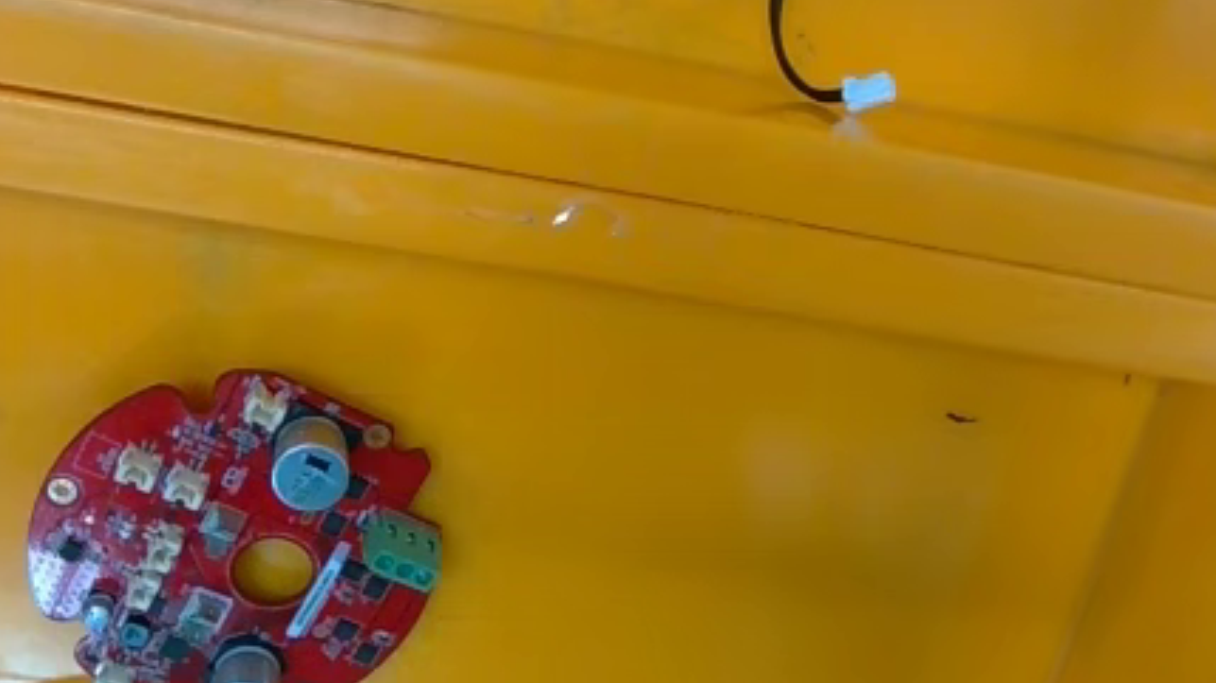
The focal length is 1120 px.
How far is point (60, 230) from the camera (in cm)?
24.0
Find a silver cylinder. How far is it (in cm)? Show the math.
Position in the image: (307, 463)
Endpoints: (310, 418), (310, 511)
Size in pixels = 511 - 418 = 93 px
Physical size ≈ 2.0 cm
Distance from the camera = focal length · physical size / size in pixels = 1120 · 2.0 / 93 = 24.1 cm
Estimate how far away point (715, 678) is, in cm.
28.6
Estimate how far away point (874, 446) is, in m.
0.27
